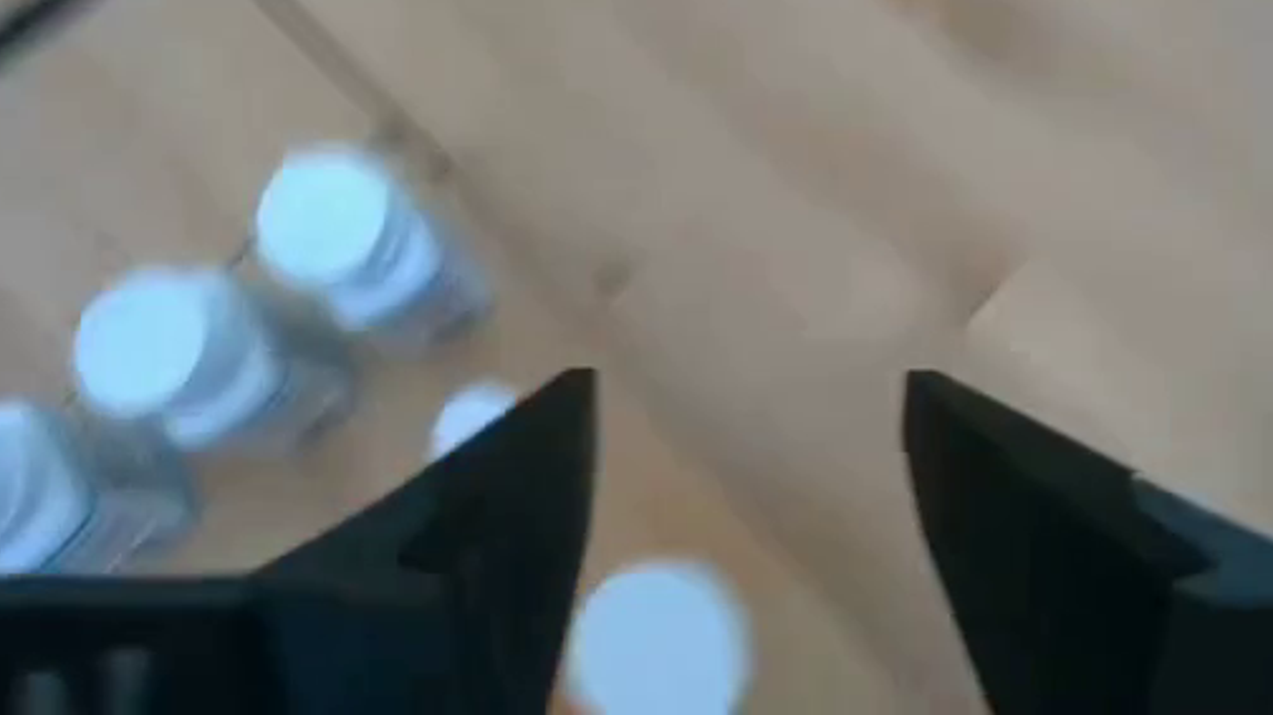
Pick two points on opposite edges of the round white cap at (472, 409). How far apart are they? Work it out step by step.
Real size ≈ 2.5 cm
Edge pixels: (433, 437), (505, 386)
Size in the image = √((505 - 433)² + (437 - 386)²) = 88 px
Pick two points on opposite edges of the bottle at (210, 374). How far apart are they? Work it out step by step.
Real size ≈ 5.0 cm
Edge pixels: (181, 445), (248, 287)
Size in the image = √((248 - 181)² + (445 - 287)²) = 172 px
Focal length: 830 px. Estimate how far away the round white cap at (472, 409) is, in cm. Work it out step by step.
Distance from the camera = focal length × real size / size in the image = 830 × 2.5 / 88 = 23.6 cm
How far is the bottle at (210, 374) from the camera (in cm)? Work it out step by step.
Distance from the camera = focal length × real size / size in the image = 830 × 5.0 / 172 = 24.1 cm
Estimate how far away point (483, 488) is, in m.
0.069
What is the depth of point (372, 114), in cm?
38.6
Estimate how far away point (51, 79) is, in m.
0.407
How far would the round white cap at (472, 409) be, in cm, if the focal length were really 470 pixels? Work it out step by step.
Distance from the camera = focal length × real size / size in the image = 470 × 2.5 / 88 = 13.4 cm
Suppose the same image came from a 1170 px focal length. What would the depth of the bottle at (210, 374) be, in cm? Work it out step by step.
Distance from the camera = focal length × real size / size in the image = 1170 × 5.0 / 172 = 34.0 cm
